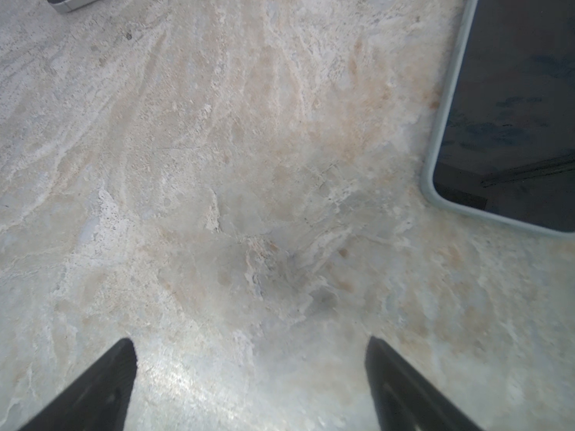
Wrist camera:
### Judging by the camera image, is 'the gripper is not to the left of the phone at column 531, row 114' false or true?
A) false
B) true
A

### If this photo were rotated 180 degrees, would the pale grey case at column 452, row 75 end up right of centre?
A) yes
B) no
B

